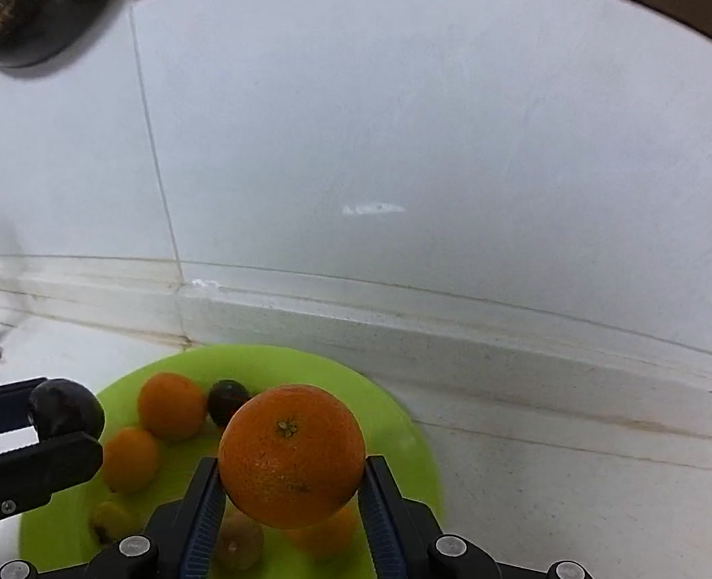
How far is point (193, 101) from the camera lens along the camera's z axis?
20.7 cm

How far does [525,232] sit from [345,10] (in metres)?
0.143

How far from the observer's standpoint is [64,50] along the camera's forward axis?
193 mm

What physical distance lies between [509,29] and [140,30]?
0.196m

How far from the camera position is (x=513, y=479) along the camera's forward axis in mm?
205

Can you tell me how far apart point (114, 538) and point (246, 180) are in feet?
0.662

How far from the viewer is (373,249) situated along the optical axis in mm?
238

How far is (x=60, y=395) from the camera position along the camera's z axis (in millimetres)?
112

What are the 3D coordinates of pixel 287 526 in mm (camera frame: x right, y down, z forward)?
(-16, 61, 94)

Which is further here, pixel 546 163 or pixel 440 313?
pixel 440 313

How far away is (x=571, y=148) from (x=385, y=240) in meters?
0.116

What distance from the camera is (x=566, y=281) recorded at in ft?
0.712

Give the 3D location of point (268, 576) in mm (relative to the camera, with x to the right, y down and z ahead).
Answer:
(-35, 126, 149)

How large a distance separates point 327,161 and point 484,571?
0.648 feet

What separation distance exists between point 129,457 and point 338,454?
0.136 metres

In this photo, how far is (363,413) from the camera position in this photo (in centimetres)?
22.0

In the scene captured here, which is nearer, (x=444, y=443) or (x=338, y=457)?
(x=338, y=457)

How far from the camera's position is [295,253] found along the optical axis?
0.822ft

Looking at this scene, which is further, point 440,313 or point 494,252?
point 440,313

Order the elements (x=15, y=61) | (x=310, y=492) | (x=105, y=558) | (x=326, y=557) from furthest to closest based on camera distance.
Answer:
(x=15, y=61) → (x=326, y=557) → (x=310, y=492) → (x=105, y=558)

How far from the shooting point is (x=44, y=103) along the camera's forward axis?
8.56 inches

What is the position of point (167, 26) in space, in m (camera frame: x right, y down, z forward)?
(-0.096, -0.153, 0.183)

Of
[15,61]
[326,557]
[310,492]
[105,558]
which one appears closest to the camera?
[105,558]
